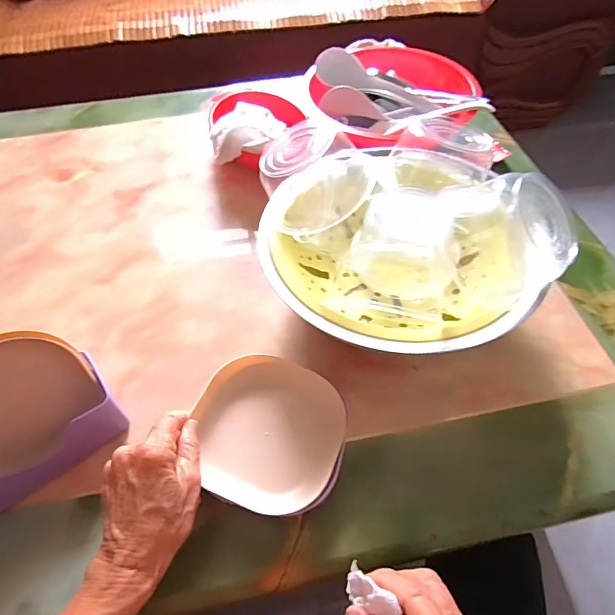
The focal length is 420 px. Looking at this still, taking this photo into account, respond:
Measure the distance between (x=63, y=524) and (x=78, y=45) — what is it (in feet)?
3.793

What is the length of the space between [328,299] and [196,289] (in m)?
0.161

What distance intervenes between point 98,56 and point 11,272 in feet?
2.707

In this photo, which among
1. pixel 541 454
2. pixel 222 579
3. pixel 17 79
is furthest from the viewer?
pixel 17 79

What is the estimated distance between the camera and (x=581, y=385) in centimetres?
41.3

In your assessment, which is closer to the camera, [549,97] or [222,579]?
[222,579]

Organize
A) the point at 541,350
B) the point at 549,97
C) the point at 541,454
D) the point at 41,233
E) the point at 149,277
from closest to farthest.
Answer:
the point at 541,454 → the point at 541,350 → the point at 149,277 → the point at 41,233 → the point at 549,97

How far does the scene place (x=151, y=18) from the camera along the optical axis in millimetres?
1098

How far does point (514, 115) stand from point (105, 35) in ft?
4.178

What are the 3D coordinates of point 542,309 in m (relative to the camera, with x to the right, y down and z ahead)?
(0.263, 0.002, 0.474)

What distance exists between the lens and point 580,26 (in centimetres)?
121.9

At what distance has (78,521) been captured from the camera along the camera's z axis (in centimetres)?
35.8

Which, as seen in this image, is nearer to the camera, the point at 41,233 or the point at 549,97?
the point at 41,233

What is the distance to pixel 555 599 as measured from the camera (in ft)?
2.355

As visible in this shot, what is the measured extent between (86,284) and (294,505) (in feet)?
1.177

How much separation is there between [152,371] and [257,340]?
0.371ft

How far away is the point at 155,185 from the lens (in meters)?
0.615

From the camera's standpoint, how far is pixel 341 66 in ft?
2.106

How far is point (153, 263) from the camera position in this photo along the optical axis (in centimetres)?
52.5

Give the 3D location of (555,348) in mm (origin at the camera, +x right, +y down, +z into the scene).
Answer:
(259, 43, 443)

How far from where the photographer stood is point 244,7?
3.765 feet

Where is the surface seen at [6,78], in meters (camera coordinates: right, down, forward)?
(-0.757, -0.574, 1.061)
